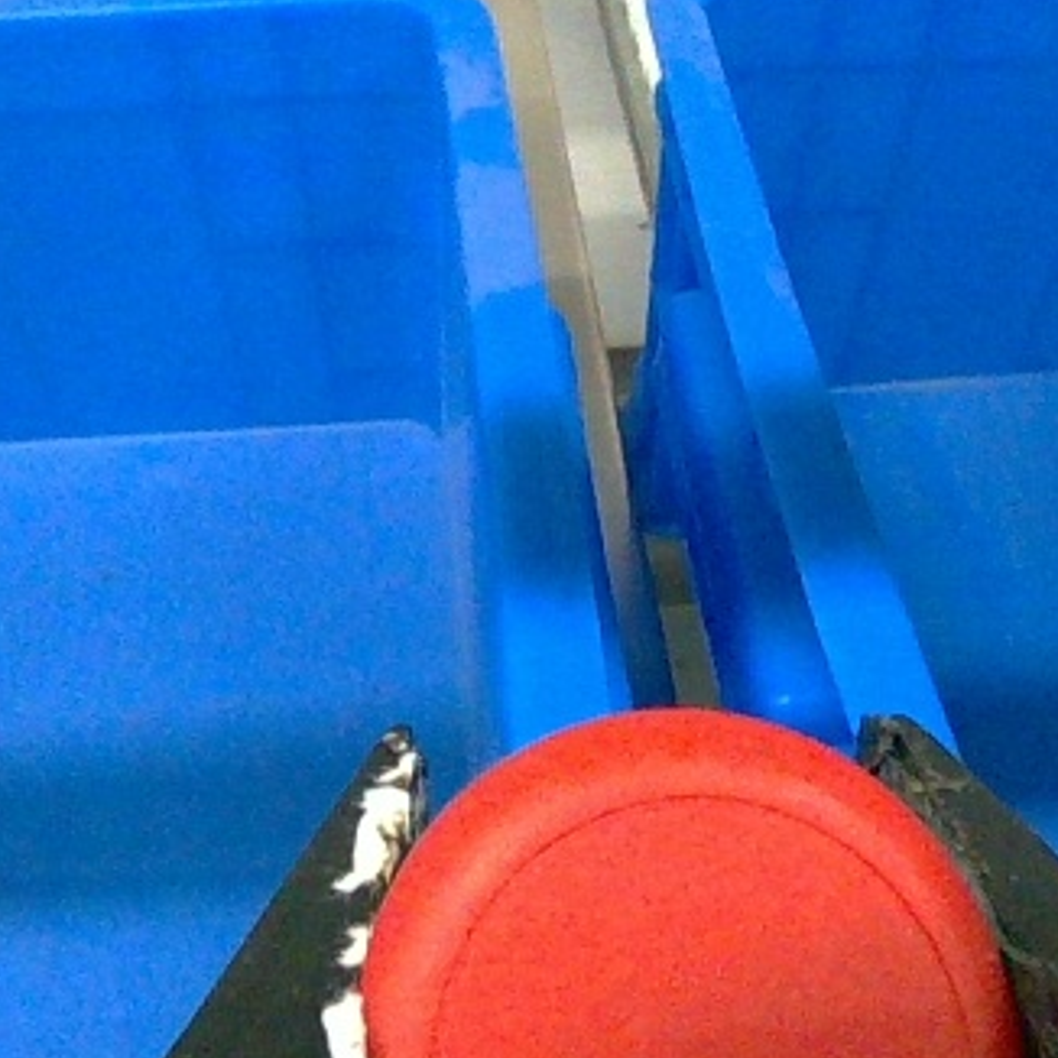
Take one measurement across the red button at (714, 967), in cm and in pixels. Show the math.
True span ≈ 3.3 cm
Edges: (371, 967), (1001, 967)
Apparent span = 1001 - 371 = 630 px
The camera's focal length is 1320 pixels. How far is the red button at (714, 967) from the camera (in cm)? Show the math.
Depth = focal length × true span / apparent span = 1320 × 3.3 / 630 = 6.9 cm
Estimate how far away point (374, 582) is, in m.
0.398
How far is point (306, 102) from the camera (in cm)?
33.9
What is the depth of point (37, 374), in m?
0.404
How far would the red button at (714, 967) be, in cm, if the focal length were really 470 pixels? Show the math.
Depth = focal length × true span / apparent span = 470 × 3.3 / 630 = 2.5 cm
